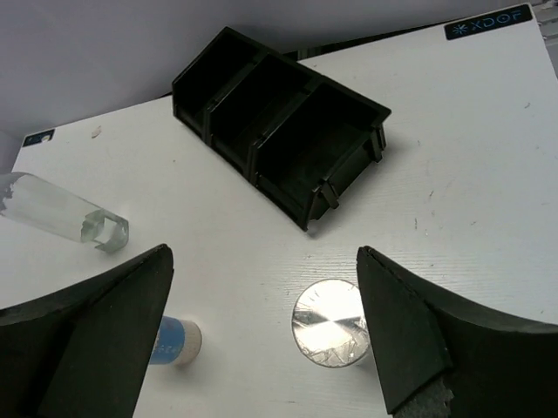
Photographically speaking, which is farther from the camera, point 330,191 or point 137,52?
point 137,52

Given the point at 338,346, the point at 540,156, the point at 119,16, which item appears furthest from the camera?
the point at 119,16

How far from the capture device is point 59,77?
0.709m

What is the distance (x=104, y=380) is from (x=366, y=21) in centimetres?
63.1

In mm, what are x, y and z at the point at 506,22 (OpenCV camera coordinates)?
(330, -279, 489)

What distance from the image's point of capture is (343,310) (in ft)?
0.891

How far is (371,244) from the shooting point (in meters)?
0.439

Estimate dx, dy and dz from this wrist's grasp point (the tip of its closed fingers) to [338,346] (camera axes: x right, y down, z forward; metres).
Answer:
(0.052, 0.085, 0.112)

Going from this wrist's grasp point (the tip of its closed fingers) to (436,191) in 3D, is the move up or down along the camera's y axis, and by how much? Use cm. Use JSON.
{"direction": "up", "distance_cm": 4.6}

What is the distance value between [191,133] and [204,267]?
10.64 inches

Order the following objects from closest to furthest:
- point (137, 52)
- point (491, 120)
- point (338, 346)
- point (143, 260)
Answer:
point (143, 260) < point (338, 346) < point (491, 120) < point (137, 52)

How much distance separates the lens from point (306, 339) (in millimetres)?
273

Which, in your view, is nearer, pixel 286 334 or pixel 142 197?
pixel 286 334

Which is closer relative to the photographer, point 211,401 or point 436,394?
point 436,394

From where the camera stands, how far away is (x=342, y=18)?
568 millimetres

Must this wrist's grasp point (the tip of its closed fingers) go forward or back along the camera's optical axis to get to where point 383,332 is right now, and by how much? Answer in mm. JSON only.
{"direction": "back", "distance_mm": 37}

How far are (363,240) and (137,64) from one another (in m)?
0.570

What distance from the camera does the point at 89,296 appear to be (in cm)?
8.7

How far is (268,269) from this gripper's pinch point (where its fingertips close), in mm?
335

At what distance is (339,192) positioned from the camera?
1.542 feet

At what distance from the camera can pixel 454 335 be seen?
6.7cm

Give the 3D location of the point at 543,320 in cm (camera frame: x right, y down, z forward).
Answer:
(26.9, 10.8, 34.3)

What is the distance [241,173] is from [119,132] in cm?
35.6

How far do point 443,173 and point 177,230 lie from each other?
0.410m

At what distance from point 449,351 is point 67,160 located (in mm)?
877

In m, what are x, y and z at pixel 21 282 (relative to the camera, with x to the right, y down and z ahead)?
(-0.508, 0.135, 0.665)

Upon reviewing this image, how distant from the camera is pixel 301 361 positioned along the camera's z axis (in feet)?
1.362
